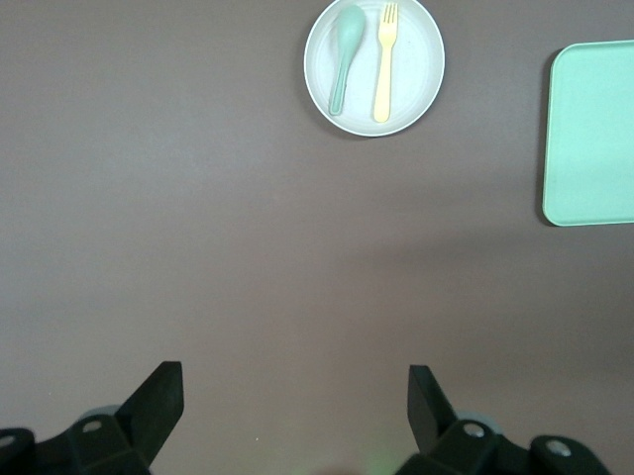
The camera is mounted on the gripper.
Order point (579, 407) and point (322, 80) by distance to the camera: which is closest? Point (322, 80)
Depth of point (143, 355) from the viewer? 64.7 cm
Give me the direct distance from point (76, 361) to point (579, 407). 87.1 cm
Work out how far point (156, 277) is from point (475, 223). 51.9 cm
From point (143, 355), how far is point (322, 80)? 53.4 cm
